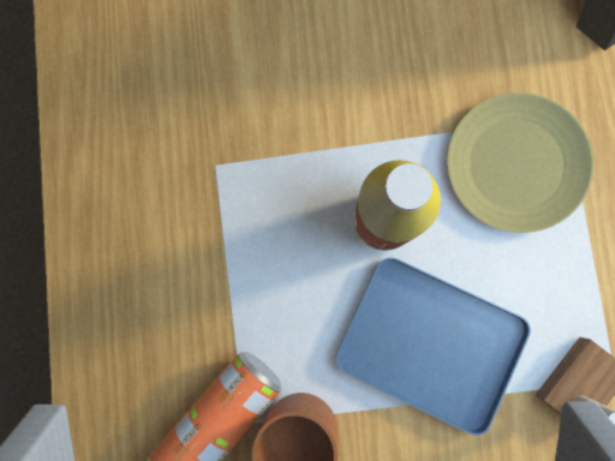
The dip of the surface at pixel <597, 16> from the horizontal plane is 90 degrees.
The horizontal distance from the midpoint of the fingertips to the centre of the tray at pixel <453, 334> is 96 millimetres.
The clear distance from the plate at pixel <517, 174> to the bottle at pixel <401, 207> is 40 millimetres.
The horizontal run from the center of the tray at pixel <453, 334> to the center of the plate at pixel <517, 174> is 196 millimetres.
